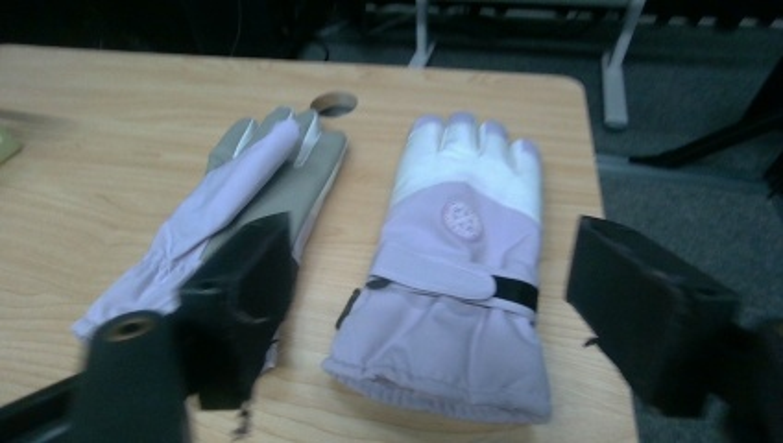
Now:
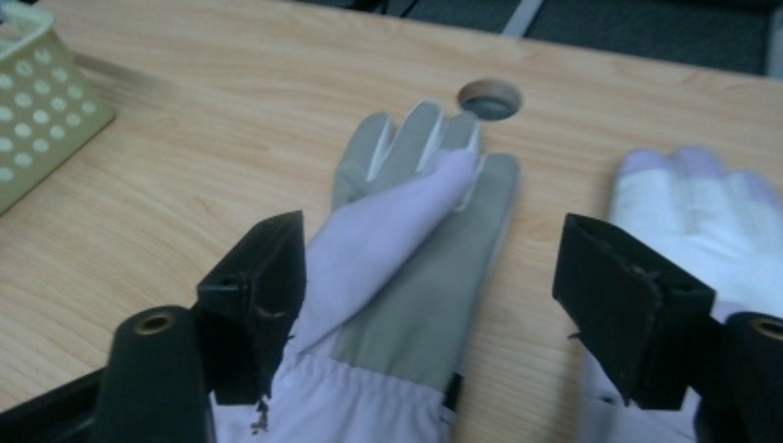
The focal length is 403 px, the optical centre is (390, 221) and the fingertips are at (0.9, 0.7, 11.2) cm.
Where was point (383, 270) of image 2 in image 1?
[236, 200]
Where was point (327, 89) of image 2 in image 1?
[210, 111]
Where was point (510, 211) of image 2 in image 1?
[338, 165]
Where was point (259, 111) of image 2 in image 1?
[153, 131]
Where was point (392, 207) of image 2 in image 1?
[241, 160]
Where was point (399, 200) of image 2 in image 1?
[245, 156]
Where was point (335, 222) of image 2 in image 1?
[204, 181]
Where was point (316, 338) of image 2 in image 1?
[188, 248]
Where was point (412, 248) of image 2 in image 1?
[258, 186]
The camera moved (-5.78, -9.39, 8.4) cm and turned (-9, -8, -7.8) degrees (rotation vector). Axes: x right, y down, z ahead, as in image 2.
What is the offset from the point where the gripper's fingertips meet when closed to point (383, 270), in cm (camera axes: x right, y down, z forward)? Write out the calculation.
In image 1: (236, 200)
Lens distortion: small
With the camera's turn undone = (236, 200) rotated by (9, 8, 7.8) degrees = (303, 121)
Disparity in y = 121 − 270 = -149 px
Pixels from centre = 121 − 221 = -100 px
Depth = (focal length × move down − pixels from centre × move ahead) / disparity = (403 × (-9.39) − (-100) × 8.4) / (-149) = (-3784.17 − (-840)) / (-149) = -2944.17 / (-149) = 19.8 cm
Right of the camera = (x − centre x) × depth / focal length = (383 − 390) × 19.8 / 403 = -0.3 cm
Down from the camera = (y − centre y) × depth / focal length = (270 − 221) × 19.8 / 403 = 2.4 cm
From the fingertips = (right, down, depth) − fingertips = (-0.3, 2.4, 19.8) − (0.9, 0.7, 11.2) = (-1.2, 1.7, 8.6) cm
Would the fingertips close on that exact spot? no
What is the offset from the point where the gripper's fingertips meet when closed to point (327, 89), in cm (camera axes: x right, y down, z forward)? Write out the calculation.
In image 1: (210, 111)
Lens distortion: small
With the camera's turn undone = (210, 111) rotated by (9, 8, 7.8) degrees = (286, 26)
Disparity in y = 26 − 89 = -63 px
Pixels from centre = 26 − 221 = -195 px
Depth = (focal length × move down − pixels from centre × move ahead) / disparity = (403 × (-9.39) − (-195) × 8.4) / (-63) = (-3784.17 − (-1638)) / (-63) = -2146.17 / (-63) = 34.1 cm
Right of the camera = (x − centre x) × depth / focal length = (327 − 390) × 34.1 / 403 = -5.3 cm
Down from the camera = (y − centre y) × depth / focal length = (89 − 221) × 34.1 / 403 = -11.2 cm
From the fingertips = (right, down, depth) − fingertips = (-5.3, -11.2, 34.1) − (0.9, 0.7, 11.2) = (-6.2, -11.9, 22.9) cm
Would the fingertips close on that exact spot? no
